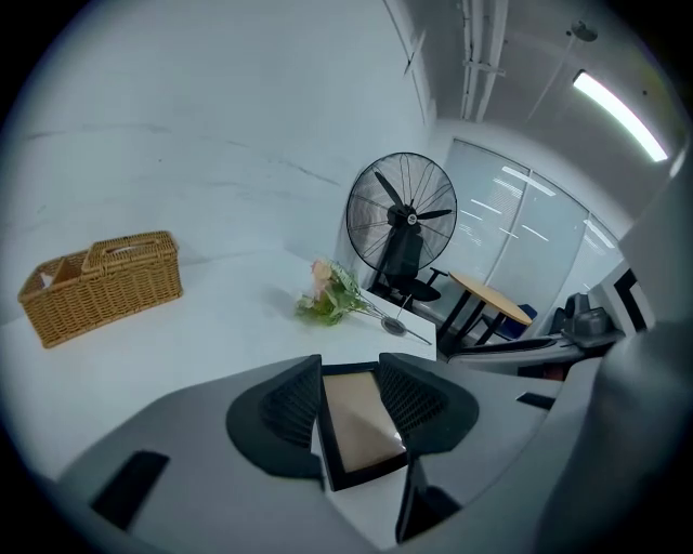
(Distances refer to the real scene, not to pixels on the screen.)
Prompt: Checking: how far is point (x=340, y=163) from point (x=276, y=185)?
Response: about 13.2in

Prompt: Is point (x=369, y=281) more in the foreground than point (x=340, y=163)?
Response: no

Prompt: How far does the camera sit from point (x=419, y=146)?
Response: about 53.9in

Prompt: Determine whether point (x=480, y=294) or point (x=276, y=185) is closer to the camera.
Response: point (x=276, y=185)

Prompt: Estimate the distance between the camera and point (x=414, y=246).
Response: about 40.3in

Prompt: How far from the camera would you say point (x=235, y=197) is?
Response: about 14.0in

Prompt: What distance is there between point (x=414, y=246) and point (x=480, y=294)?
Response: about 27.0in

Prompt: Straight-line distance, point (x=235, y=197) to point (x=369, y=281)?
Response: about 70.3in

